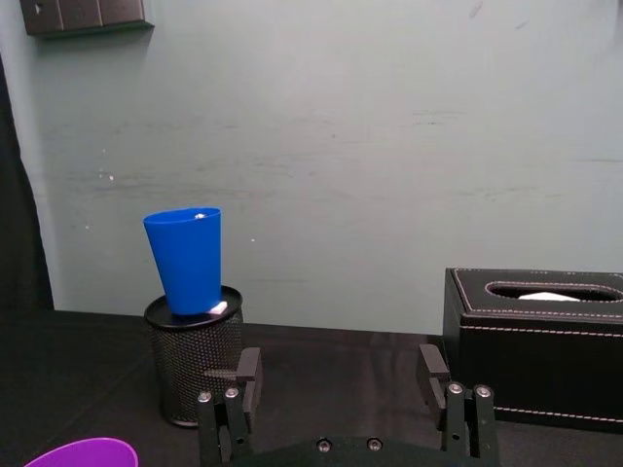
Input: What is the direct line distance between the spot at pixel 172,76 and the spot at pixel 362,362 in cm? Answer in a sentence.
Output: The spot at pixel 172,76 and the spot at pixel 362,362 are 66.5 cm apart.
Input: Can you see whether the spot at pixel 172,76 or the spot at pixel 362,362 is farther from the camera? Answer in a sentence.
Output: In terms of distance to the camera, between the spot at pixel 172,76 and the spot at pixel 362,362 the larger belongs to the spot at pixel 172,76.
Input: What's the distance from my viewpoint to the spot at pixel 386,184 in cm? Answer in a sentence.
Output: The camera is separated from the spot at pixel 386,184 by 73.2 cm.
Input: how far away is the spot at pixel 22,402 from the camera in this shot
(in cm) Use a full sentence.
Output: The distance between the camera and the spot at pixel 22,402 comes out to 37.0 cm.
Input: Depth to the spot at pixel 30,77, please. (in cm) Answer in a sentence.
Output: Looking through the camera, the spot at pixel 30,77 is about 82.5 cm away.
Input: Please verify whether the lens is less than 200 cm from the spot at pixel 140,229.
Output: Yes.
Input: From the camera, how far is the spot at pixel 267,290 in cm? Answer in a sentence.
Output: Along the camera's viewing axis, the spot at pixel 267,290 is 83.2 cm out.
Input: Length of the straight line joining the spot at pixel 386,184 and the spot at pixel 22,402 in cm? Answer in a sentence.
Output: The distance from the spot at pixel 386,184 to the spot at pixel 22,402 is 61.6 cm.
